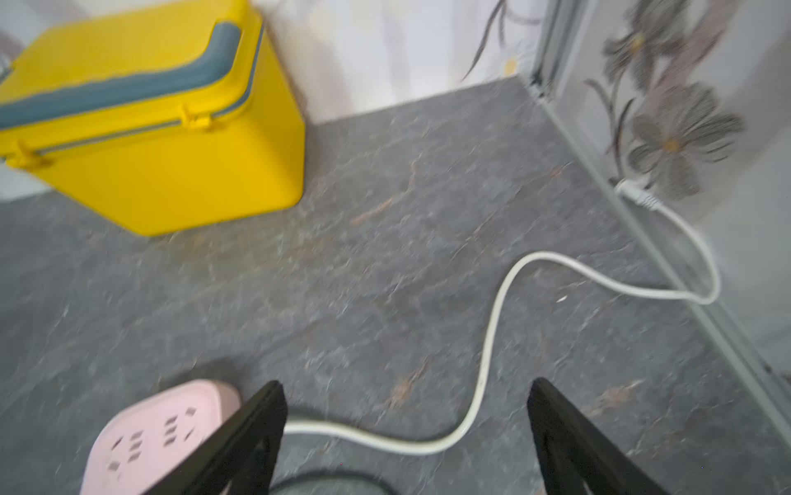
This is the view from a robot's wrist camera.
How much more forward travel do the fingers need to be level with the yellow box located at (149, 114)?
Approximately 16.9 cm.
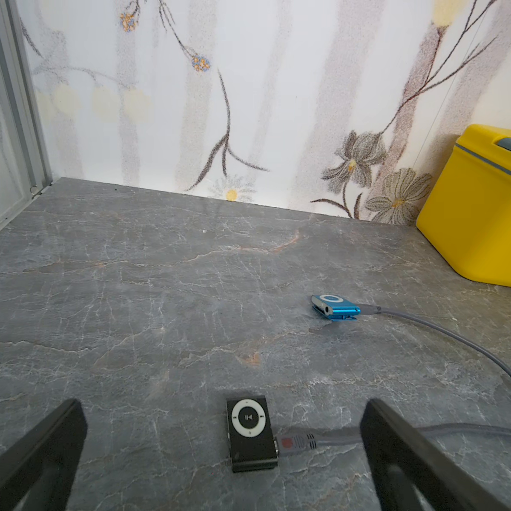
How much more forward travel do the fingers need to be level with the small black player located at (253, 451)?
Approximately 4.2 cm.
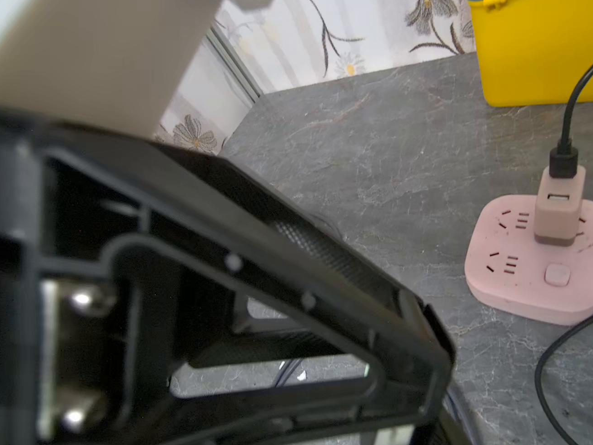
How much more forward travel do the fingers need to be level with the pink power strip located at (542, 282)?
Approximately 13.8 cm.
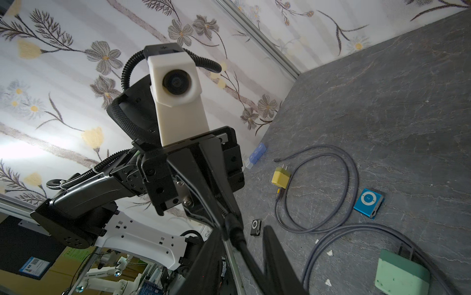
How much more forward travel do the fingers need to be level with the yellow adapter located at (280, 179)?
Approximately 30.7 cm.
